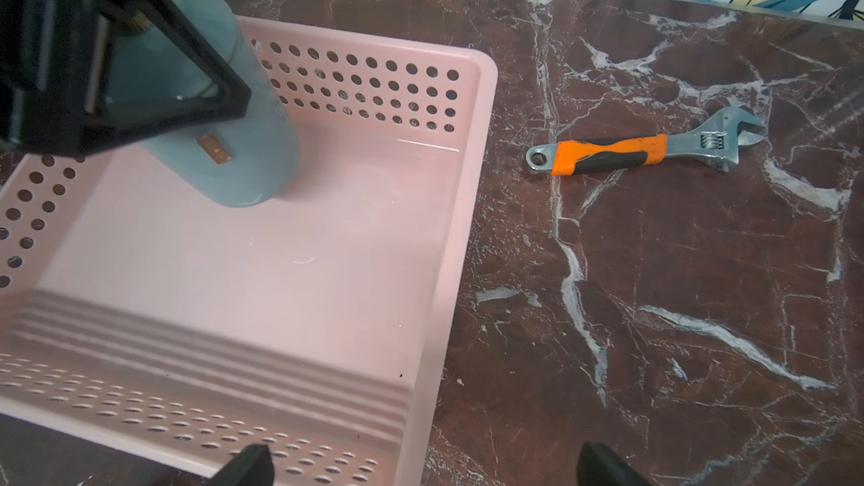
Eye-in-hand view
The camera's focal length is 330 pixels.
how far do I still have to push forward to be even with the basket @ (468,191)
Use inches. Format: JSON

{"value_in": 4.8}

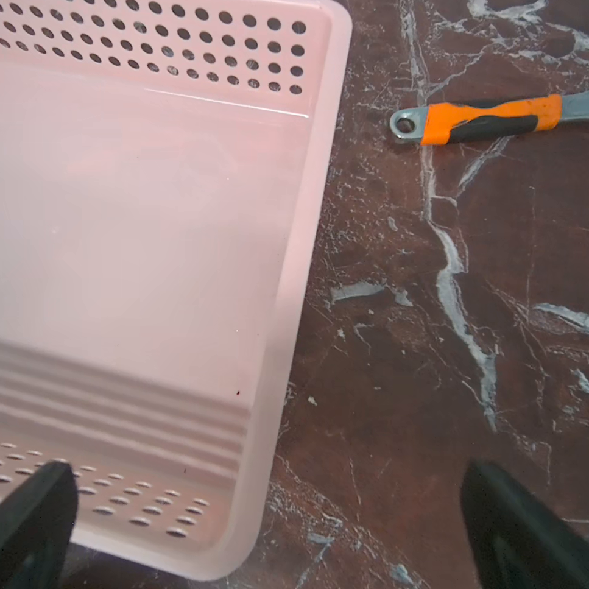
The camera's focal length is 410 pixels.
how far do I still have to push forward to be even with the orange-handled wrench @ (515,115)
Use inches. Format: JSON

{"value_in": 8.9}

